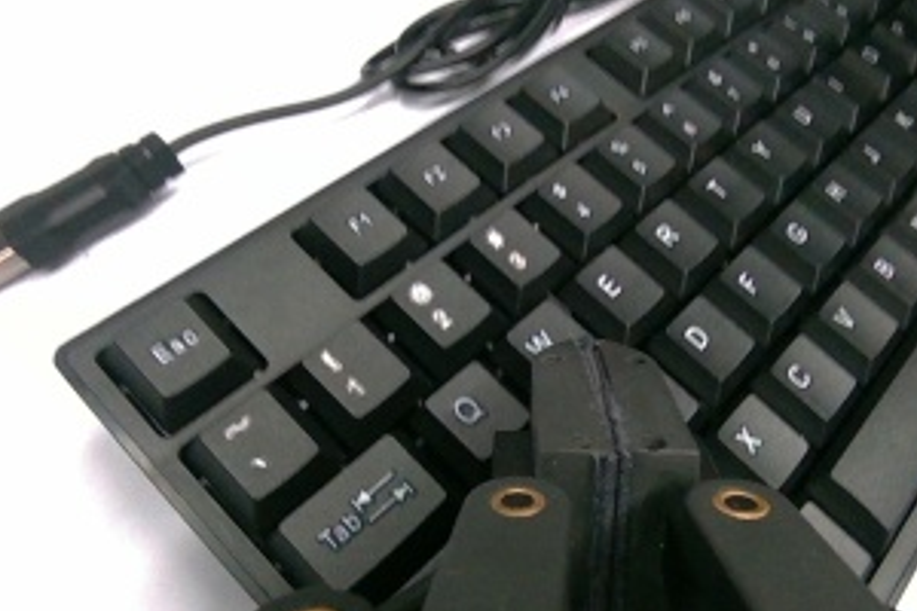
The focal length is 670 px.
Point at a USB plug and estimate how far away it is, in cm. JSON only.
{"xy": [53, 221], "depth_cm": 12.7}
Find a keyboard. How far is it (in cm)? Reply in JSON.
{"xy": [787, 187], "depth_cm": 15.2}
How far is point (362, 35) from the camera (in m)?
0.18
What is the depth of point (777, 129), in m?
0.16
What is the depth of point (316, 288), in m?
0.12
